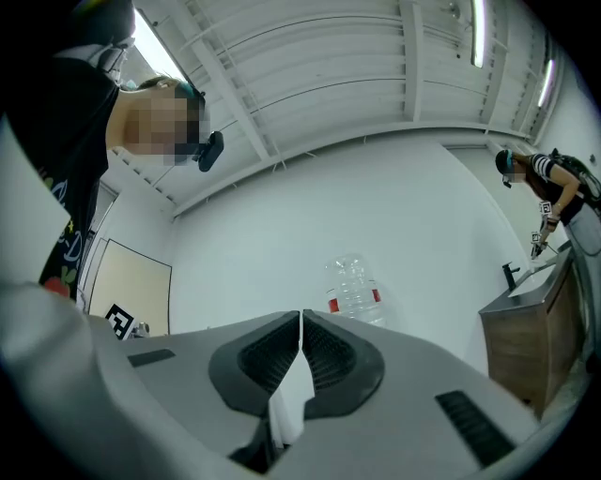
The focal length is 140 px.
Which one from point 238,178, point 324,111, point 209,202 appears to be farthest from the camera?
point 209,202

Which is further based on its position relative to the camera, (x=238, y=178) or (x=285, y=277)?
(x=238, y=178)

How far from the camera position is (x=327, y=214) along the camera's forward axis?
1.131 meters

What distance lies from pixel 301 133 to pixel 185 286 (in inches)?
85.46

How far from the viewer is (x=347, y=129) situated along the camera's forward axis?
1349 mm

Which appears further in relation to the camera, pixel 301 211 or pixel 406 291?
pixel 301 211

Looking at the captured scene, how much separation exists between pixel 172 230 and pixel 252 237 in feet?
5.554

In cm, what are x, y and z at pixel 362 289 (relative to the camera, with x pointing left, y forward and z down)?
(-25.1, 55.4, 21.1)

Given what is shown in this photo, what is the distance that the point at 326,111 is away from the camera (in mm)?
1230

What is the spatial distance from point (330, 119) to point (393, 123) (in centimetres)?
75.4

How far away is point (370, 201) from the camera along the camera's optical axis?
1.067m

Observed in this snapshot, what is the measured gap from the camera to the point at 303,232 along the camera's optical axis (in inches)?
43.89

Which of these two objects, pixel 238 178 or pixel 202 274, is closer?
pixel 202 274

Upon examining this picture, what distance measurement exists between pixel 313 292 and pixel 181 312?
1.415m

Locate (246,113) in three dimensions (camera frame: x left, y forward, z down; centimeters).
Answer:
(54.8, 107.5, -123.6)

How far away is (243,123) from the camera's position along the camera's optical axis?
1.109 m

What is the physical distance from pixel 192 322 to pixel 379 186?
2131 mm

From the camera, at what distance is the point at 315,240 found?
1.052 m

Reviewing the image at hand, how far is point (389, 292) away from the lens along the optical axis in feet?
2.438

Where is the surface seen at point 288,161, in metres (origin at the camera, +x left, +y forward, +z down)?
(0.164, 1.599, -0.945)

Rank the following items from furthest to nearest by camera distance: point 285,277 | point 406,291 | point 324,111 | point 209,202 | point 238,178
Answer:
point 209,202, point 238,178, point 324,111, point 285,277, point 406,291

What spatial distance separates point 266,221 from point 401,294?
47.12 inches

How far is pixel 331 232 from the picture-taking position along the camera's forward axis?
1048 millimetres
